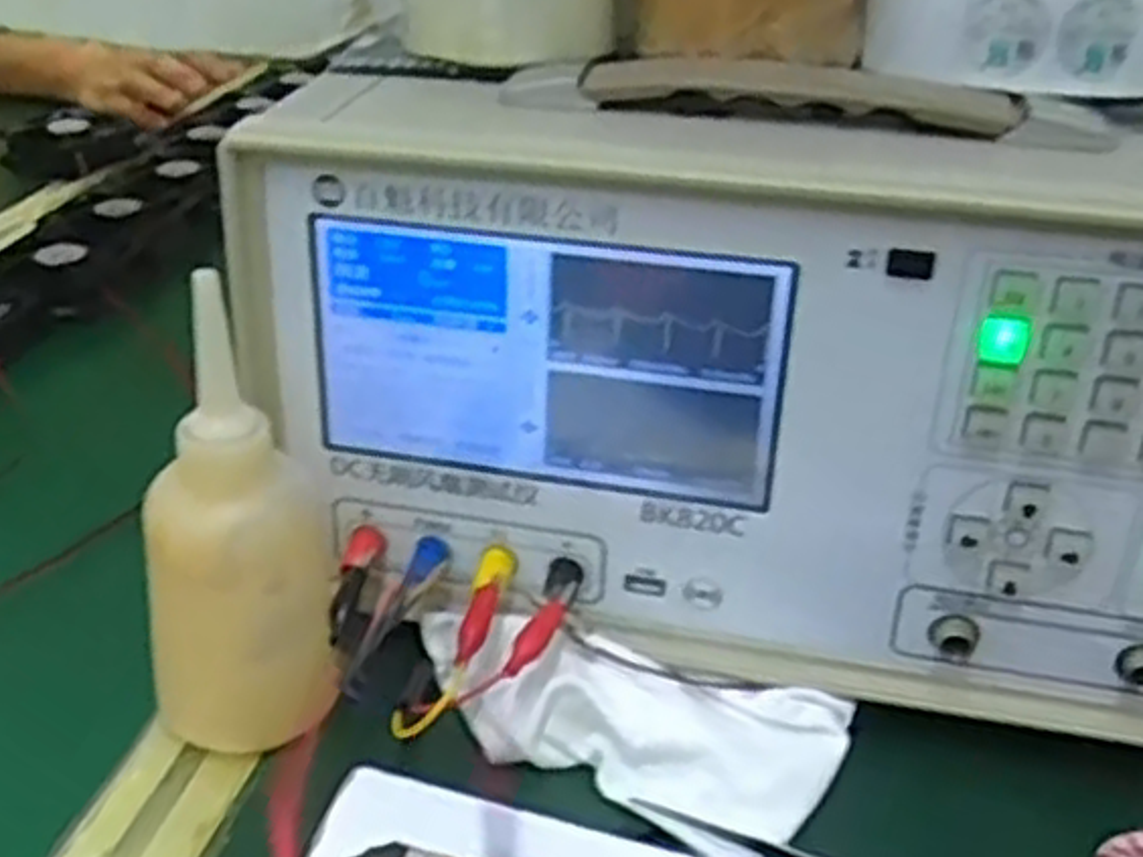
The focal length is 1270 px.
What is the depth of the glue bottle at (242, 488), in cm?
42.6
